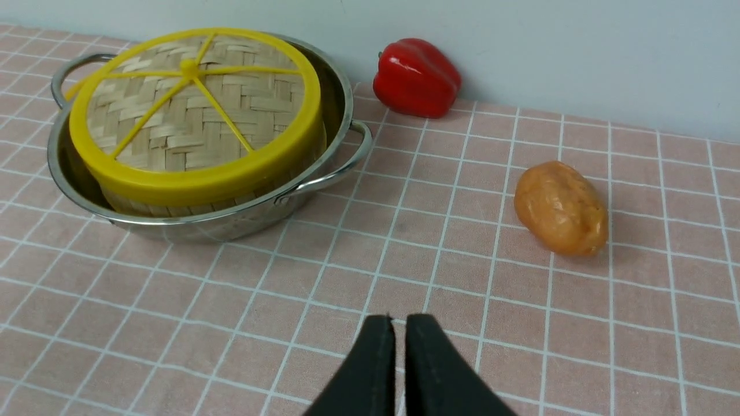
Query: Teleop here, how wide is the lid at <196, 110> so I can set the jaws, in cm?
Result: Looks like 21.6 cm.
